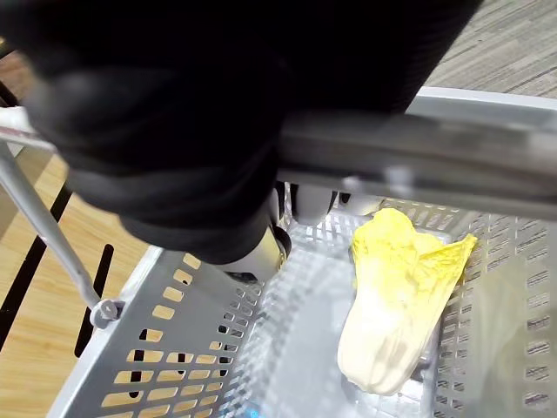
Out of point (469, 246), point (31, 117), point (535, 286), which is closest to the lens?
point (31, 117)

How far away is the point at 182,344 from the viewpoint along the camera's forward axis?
22.9 cm

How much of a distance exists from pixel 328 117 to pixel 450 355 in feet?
0.90

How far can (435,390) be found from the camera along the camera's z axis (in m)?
0.24

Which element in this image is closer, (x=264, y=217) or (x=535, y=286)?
(x=264, y=217)

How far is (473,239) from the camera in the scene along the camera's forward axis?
0.24m

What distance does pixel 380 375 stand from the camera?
242 mm

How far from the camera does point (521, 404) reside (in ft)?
0.50

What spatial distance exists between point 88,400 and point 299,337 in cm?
21.3

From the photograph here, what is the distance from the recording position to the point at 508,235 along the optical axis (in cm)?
20.5

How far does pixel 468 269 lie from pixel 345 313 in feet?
0.45

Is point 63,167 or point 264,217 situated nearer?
point 264,217

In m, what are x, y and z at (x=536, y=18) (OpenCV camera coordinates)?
(0.846, -0.641, 0.796)

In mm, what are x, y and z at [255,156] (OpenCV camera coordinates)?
(-3, -13, 55)

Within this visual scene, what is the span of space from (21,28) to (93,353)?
198 mm

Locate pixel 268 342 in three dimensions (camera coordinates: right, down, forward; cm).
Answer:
(-0.4, 15.0, 32.0)

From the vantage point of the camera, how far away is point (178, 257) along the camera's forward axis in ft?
0.69

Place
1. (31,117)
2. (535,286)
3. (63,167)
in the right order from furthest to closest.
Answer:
(63,167)
(535,286)
(31,117)

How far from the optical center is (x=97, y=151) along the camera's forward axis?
0.148ft

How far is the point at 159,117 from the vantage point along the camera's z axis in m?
0.04

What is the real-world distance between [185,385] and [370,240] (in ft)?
0.74

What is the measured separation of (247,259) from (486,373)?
0.704 feet

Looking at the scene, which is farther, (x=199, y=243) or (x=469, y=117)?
(x=469, y=117)
